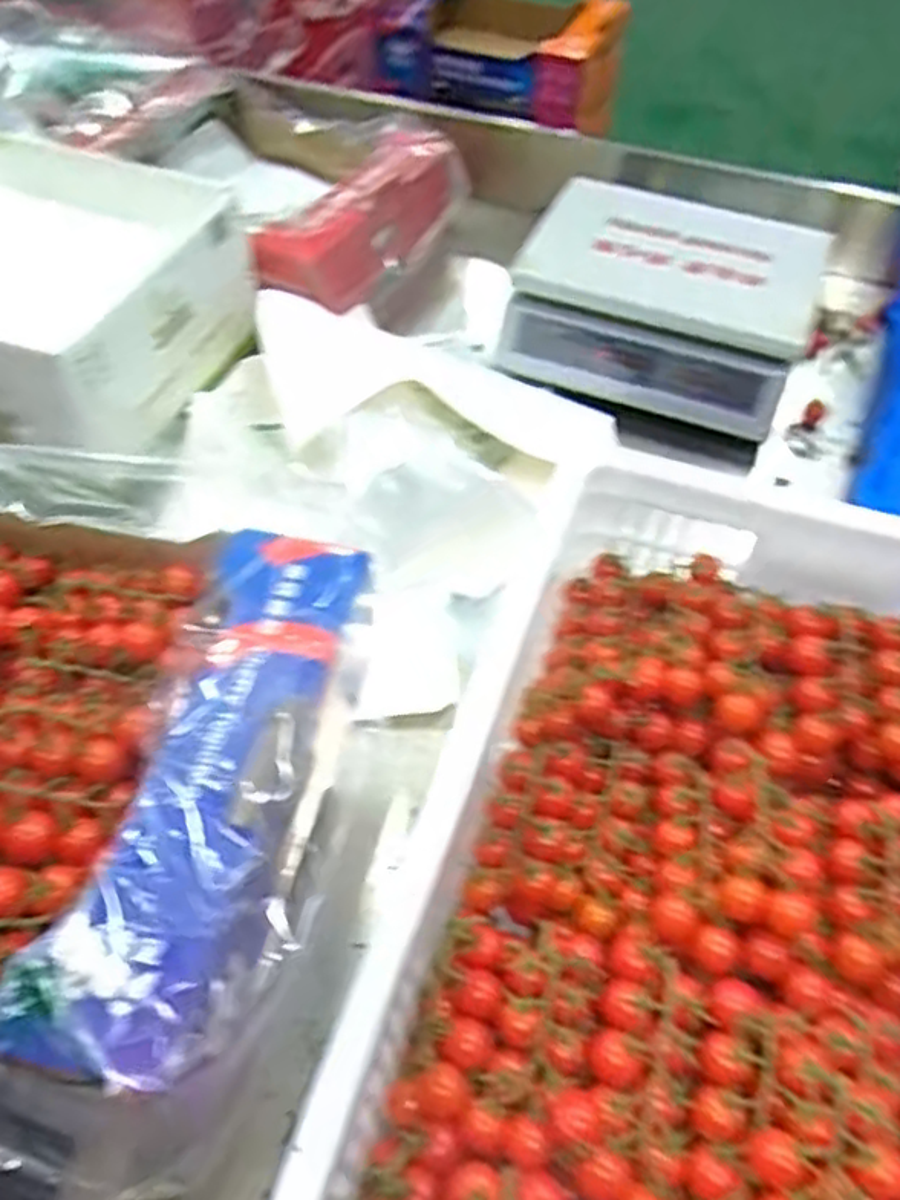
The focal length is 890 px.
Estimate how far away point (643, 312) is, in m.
0.889
